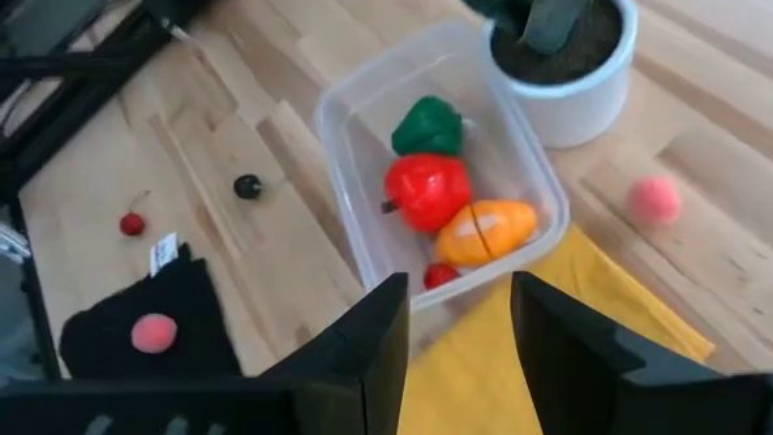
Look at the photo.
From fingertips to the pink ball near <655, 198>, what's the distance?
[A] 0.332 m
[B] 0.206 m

B

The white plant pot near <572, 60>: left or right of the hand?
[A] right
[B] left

A

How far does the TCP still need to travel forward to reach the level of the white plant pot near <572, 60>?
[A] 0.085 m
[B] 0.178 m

B

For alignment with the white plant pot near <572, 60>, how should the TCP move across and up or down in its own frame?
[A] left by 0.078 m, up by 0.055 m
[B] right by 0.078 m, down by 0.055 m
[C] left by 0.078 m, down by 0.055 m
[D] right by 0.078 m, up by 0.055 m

D

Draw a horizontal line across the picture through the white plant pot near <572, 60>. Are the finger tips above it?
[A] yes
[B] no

B

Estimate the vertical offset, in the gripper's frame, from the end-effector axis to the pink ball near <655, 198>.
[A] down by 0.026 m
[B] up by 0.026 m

A

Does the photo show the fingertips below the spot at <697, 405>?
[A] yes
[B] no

B

